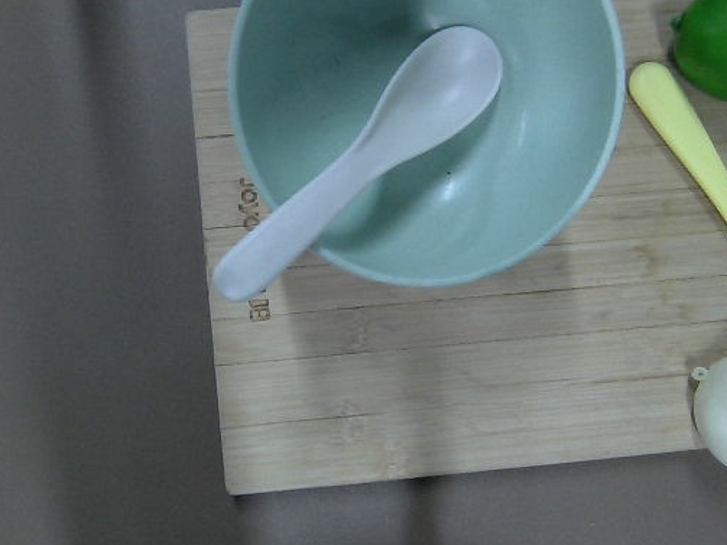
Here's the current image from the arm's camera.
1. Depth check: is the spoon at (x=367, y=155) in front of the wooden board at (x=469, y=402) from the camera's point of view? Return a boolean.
true
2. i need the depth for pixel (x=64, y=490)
33.1 centimeters
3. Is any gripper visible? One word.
No
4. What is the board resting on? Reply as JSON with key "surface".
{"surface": "plain grey surface"}
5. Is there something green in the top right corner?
Yes, a shiny green object is partly visible there.
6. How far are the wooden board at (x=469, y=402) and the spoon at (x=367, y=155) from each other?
14.8 centimeters
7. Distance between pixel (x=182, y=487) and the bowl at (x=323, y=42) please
22.4 centimeters
